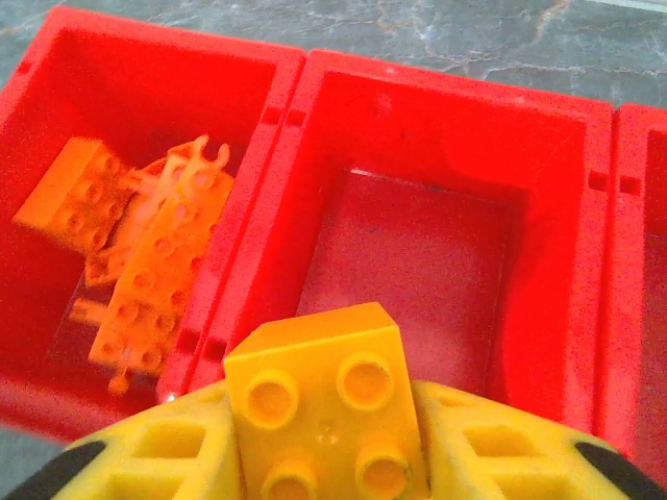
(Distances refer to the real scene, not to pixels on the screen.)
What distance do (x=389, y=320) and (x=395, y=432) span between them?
2.0cm

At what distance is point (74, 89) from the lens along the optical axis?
192 millimetres

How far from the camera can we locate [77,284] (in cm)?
21.9

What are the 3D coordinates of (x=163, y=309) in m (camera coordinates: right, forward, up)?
(-0.074, 0.171, -0.027)

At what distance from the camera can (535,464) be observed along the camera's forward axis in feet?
0.191

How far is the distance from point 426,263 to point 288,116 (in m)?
0.105

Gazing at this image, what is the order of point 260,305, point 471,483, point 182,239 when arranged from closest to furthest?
point 471,483 < point 260,305 < point 182,239

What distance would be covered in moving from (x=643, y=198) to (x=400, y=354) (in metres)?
0.118

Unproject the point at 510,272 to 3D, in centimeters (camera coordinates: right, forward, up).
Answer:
(8.3, 19.6, -1.2)

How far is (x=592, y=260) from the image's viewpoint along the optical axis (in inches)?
5.24

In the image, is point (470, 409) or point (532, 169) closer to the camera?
point (470, 409)

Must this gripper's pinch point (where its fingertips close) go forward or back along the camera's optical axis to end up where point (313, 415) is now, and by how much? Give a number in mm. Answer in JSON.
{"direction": "back", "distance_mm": 22}

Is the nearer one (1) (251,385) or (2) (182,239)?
(1) (251,385)

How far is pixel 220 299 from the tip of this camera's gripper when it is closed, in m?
0.062

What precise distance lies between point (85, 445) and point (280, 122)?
124mm

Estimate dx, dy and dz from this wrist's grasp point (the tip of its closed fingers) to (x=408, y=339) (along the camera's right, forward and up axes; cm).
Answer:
(3.4, 10.9, -1.1)

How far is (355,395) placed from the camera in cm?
7.1

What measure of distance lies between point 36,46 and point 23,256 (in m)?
0.093

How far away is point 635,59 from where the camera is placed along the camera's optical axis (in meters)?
0.247

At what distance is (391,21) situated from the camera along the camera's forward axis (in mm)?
268

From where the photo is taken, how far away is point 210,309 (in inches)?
5.31

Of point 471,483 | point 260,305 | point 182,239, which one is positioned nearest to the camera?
point 471,483

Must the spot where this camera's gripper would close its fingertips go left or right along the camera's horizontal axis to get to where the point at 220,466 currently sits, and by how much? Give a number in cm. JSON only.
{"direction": "left", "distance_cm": 1.7}

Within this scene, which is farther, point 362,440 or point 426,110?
point 426,110

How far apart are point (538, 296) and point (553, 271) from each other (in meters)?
0.013

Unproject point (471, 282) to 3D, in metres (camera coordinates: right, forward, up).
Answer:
(0.069, 0.209, -0.019)

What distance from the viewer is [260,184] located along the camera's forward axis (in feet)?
0.492
